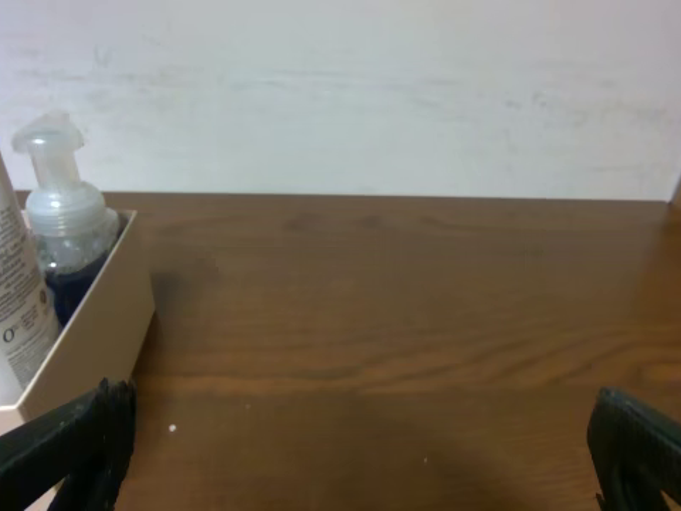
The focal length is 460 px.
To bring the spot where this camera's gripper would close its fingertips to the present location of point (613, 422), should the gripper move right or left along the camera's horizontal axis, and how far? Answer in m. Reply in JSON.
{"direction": "right", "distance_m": 0.048}

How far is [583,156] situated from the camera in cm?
61.9

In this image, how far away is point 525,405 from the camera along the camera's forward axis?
32.0cm

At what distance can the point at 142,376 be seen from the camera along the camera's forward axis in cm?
33.2

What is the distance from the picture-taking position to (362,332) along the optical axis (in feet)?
1.251

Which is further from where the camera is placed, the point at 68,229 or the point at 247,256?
the point at 247,256

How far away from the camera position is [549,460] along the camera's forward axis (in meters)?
0.282

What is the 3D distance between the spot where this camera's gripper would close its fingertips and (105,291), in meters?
0.238

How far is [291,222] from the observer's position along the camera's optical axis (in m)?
0.549

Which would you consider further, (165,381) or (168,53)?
(168,53)

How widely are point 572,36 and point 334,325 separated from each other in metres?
0.457

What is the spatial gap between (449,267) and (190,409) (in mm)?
285

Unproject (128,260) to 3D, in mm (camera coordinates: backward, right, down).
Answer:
(-326, -147, 3)

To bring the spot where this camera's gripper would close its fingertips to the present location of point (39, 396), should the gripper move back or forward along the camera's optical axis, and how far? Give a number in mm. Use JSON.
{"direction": "forward", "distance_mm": 112}

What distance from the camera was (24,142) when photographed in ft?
0.870

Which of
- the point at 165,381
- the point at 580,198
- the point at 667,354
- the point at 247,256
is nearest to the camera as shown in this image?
the point at 165,381

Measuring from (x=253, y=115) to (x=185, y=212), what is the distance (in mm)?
143

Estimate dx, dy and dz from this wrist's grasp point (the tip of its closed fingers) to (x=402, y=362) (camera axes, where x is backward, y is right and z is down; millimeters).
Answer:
(-258, 44, 48)

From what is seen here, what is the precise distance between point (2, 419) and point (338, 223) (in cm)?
39.7

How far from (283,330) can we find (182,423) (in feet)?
0.358

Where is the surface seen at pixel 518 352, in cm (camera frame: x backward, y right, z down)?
(-36.7, 14.5, 7.9)

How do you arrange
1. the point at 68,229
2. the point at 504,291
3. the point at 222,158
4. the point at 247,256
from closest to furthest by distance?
the point at 68,229 < the point at 504,291 < the point at 247,256 < the point at 222,158

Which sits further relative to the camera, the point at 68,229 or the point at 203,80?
the point at 203,80

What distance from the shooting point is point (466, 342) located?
37.5 cm

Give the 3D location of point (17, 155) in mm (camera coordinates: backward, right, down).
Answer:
(-577, -395, -123)

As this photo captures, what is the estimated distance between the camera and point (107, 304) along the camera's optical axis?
11.24 inches

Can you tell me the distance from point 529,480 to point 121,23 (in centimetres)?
57.5
